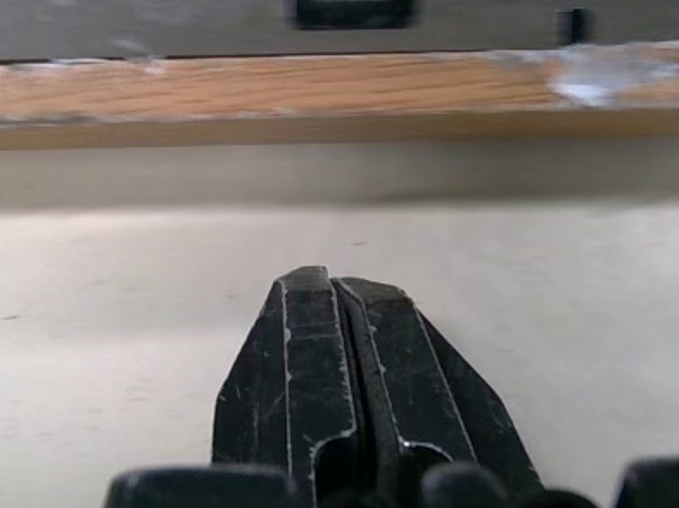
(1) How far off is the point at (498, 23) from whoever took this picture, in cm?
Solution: about 10.6 centimeters
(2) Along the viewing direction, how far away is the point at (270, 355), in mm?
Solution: about 78 millimeters
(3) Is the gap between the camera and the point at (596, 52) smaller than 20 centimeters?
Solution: yes
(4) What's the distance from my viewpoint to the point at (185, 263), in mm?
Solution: about 120 millimeters
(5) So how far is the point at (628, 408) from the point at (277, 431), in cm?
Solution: about 7.9 centimeters
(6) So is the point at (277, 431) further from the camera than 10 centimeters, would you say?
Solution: no
